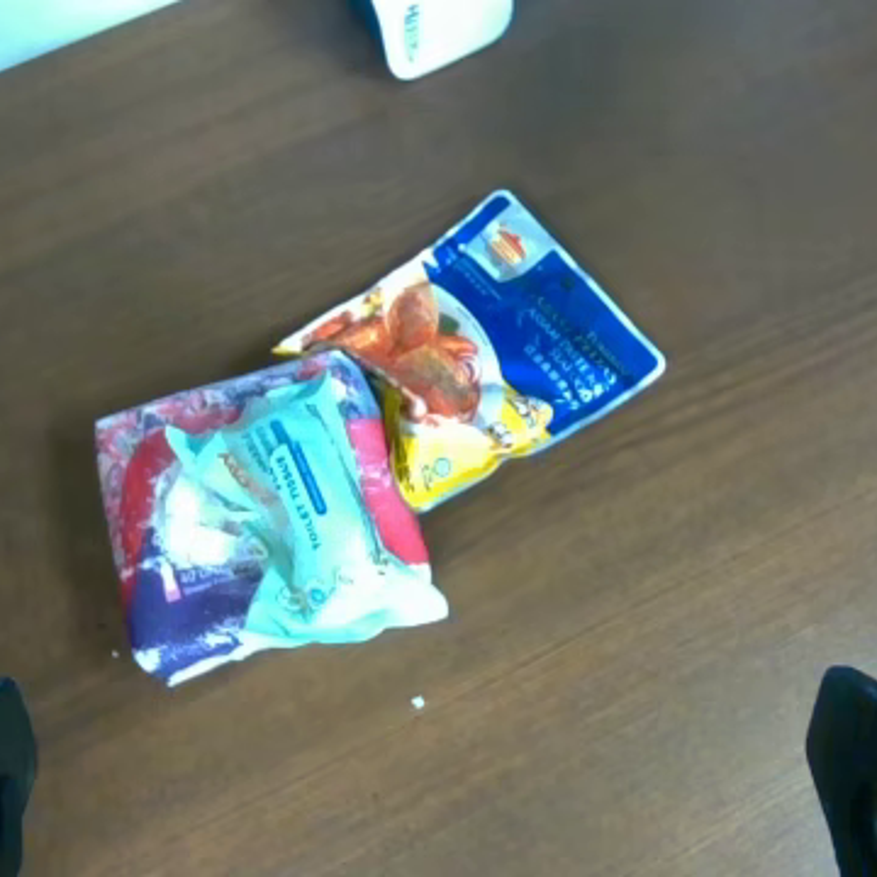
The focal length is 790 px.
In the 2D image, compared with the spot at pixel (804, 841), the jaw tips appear higher.
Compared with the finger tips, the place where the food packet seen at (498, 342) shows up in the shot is higher.
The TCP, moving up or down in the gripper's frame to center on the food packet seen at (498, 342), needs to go 6.5cm down.
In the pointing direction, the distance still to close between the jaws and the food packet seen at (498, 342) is 32.7cm.
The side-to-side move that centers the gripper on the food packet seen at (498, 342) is 3.8cm to the right.
